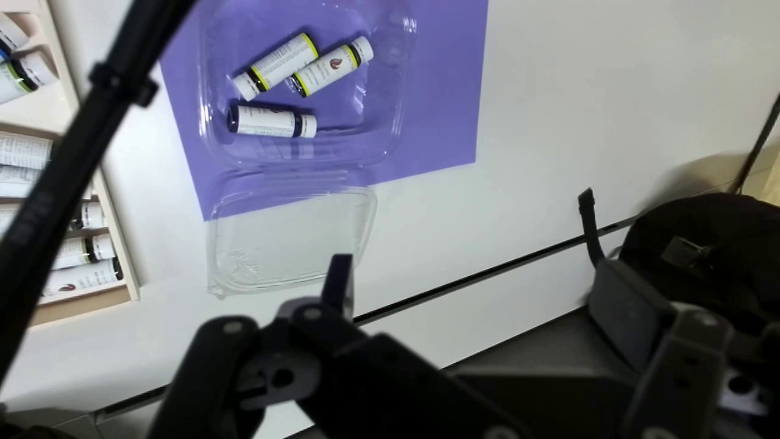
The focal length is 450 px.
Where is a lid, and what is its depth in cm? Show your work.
Pixel: (290, 218)
Endpoints: (208, 234), (369, 233)
Size in the image = sqrt((369 - 208)**2 + (234 - 233)**2) = 161 px
Physical size ~ 18.0 cm
Depth = focal length * physical size / size in the image = 450 * 18.0 / 161 = 50.3 cm
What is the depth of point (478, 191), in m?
0.592
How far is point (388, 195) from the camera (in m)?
0.529
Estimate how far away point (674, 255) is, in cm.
71.4
